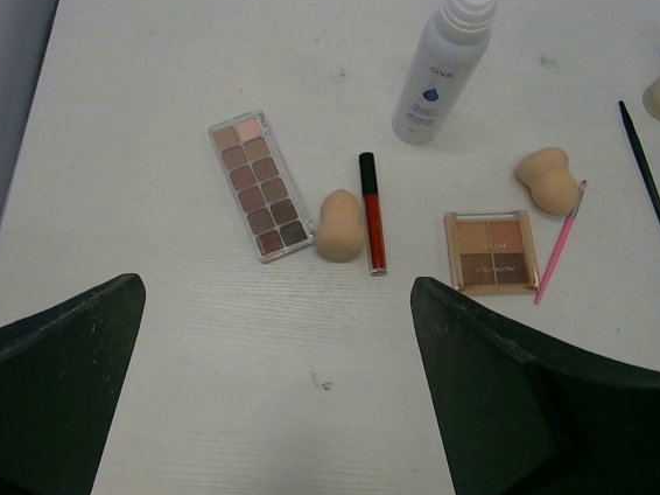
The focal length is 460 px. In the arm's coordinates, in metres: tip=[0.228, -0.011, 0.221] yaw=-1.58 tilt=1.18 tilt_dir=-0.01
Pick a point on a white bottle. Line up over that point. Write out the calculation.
White bottle: at (455, 39)
Spot straight below the gripper: (290, 337)
Error right in the picture ≈ 0.101 m
Error up in the picture ≈ 0.166 m
Picture right, in the arm's axes = (cos(yaw), sin(yaw)) = (cos(-1.58), sin(-1.58)) = (-0.009, -1.000)
Picture up, in the arm's axes = (-sin(yaw), cos(yaw)) = (1.000, -0.009)
Move = error right × picture right + error up × picture up = 0.101 × (-0.009, -1.000) + 0.166 × (1.000, -0.009) = (0.165, -0.102) m
Goal = tip + move = (0.228, -0.011) + (0.165, -0.102) = (0.393, -0.113) m
Length of the move = √(0.165² + (-0.102)²) = 0.194 m
Lined up already (within 0.02 m)? 0.194 ≥ 0.02, so no
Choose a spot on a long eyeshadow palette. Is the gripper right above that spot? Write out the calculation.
Long eyeshadow palette: at (264, 187)
Spot straight below the gripper: (290, 337)
Error right in the picture ≈ -0.023 m
Error up in the picture ≈ 0.124 m
Picture right, in the arm's axes = (cos(yaw), sin(yaw)) = (cos(-1.58), sin(-1.58)) = (-0.009, -1.000)
Picture up, in the arm's axes = (-sin(yaw), cos(yaw)) = (1.000, -0.009)
Move = error right × picture right + error up × picture up = -0.023 × (-0.009, -1.000) + 0.124 × (1.000, -0.009) = (0.124, 0.022) m
Goal = tip + move = (0.228, -0.011) + (0.124, 0.022) = (0.352, 0.011) m
Length of the move = √(0.124² + 0.022²) = 0.126 m
Lined up (within 0.02 m)? 0.126 ≥ 0.02, so no
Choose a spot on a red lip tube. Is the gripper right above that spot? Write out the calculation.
Red lip tube: at (370, 187)
Spot straight below the gripper: (290, 337)
Error right in the picture ≈ 0.065 m
Error up in the picture ≈ 0.121 m
Picture right, in the arm's axes = (cos(yaw), sin(yaw)) = (cos(-1.58), sin(-1.58)) = (-0.009, -1.000)
Picture up, in the arm's axes = (-sin(yaw), cos(yaw)) = (1.000, -0.009)
Move = error right × picture right + error up × picture up = 0.065 × (-0.009, -1.000) + 0.121 × (1.000, -0.009) = (0.120, -0.066) m
Goal = tip + move = (0.228, -0.011) + (0.120, -0.066) = (0.348, -0.077) m
Length of the move = √(0.120² + (-0.066)²) = 0.137 m
Lined up (within 0.02 m)? 0.137 ≥ 0.02, so no
